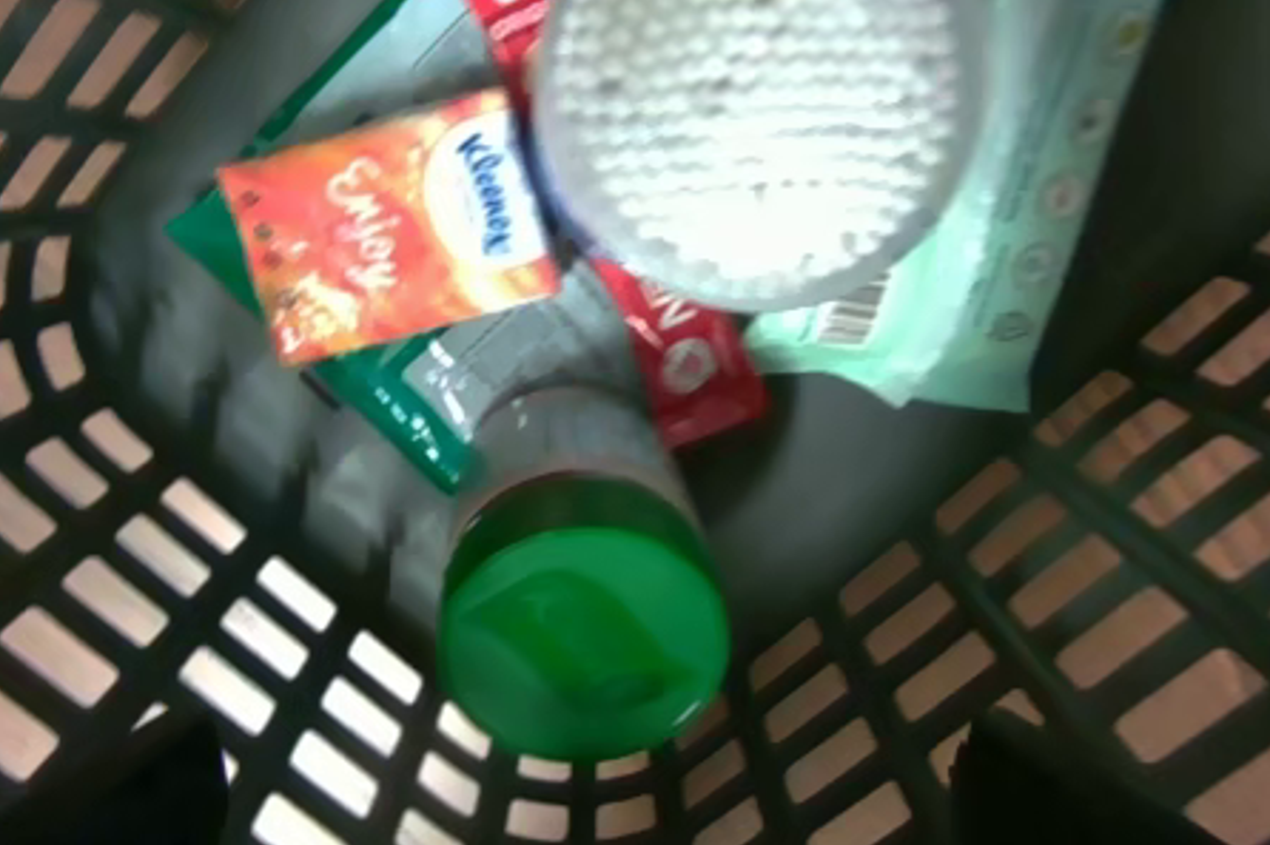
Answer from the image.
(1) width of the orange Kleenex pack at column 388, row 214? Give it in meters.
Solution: Looks like 0.050 meters.
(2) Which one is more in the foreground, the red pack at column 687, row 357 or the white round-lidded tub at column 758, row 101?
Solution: The nearer one is the white round-lidded tub.
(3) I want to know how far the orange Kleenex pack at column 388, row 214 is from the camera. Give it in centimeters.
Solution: Depth: 22.4 centimeters.
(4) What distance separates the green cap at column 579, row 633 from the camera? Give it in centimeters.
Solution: I'd estimate 20.7 centimeters.
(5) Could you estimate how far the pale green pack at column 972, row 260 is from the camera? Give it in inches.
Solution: Roughly 9.4 inches from the viewpoint.
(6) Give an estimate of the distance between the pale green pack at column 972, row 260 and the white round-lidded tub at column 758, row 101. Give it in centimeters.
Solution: Best guess: 10.3 centimeters.
